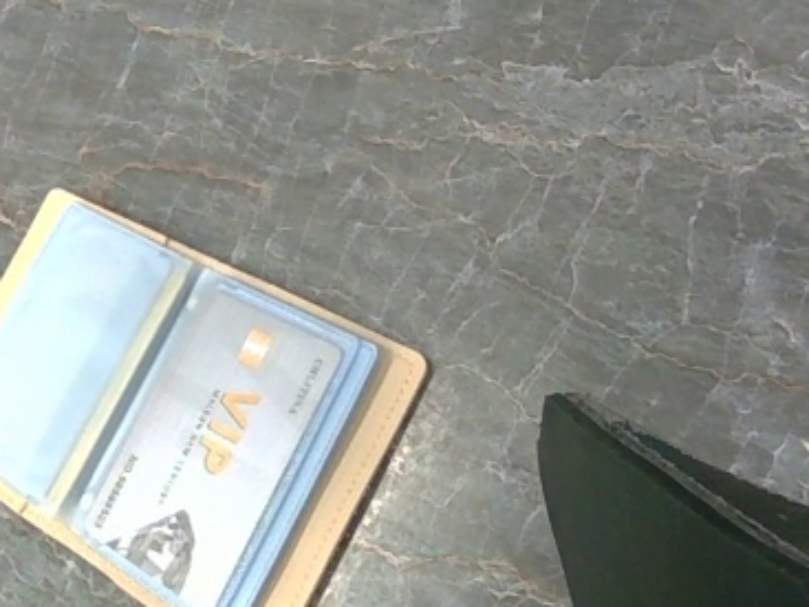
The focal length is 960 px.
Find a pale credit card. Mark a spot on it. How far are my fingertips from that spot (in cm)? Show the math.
Where the fingertips would meet: pixel (263, 413), depth ≈ 14.9 cm
Pale credit card: pixel (188, 477), depth ≈ 28.8 cm
Ahead = object depth - fingertip depth = 28.8 - 14.9 = 13.9 cm
Right of the fingertips ≈ -2.4 cm
Down from the fingertips ≈ 3.5 cm
Straight-line distance = √(ahead² + right² + down²) = √(13.9² + (-2.4)² + 3.5²) = 14.5 cm
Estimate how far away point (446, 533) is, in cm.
26.1
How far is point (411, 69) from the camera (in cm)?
30.9
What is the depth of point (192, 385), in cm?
29.7
